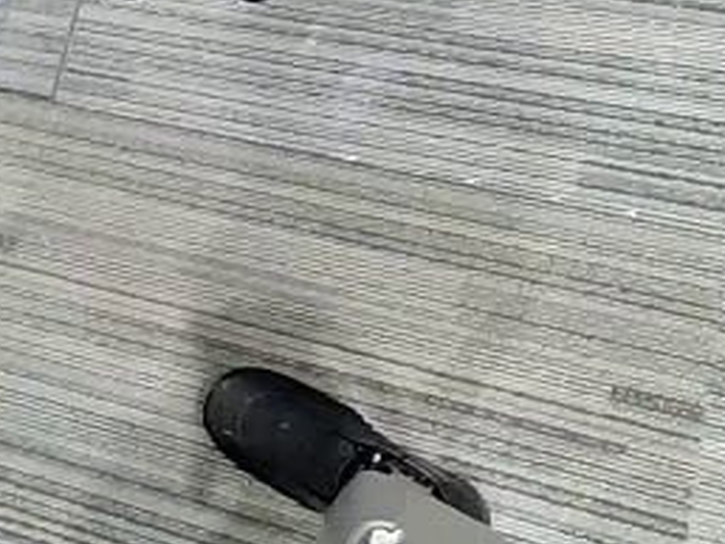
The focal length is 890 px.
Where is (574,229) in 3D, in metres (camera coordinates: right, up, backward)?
(0.138, 0.031, -0.639)

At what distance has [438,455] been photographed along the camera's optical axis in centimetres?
62.5

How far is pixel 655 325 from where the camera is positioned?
2.082ft

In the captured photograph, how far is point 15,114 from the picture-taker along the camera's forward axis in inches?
25.47

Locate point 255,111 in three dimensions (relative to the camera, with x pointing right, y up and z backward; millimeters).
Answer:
(-78, 120, -647)

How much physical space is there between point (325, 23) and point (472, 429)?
0.303 meters

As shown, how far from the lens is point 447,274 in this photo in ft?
2.087

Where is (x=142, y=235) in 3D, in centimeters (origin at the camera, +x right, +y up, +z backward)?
(-16.1, 2.7, -63.8)

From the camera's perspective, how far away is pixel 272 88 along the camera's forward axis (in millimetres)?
648

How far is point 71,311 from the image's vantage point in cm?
63.2

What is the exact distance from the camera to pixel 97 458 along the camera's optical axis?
621 millimetres

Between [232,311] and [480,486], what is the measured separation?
0.649 ft

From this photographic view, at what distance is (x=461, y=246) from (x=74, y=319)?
0.919 feet

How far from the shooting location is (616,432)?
0.628 m

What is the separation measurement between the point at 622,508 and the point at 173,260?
33.2cm

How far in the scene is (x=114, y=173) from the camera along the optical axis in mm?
642

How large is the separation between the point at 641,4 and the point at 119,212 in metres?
0.395

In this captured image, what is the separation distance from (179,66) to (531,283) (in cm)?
29.5
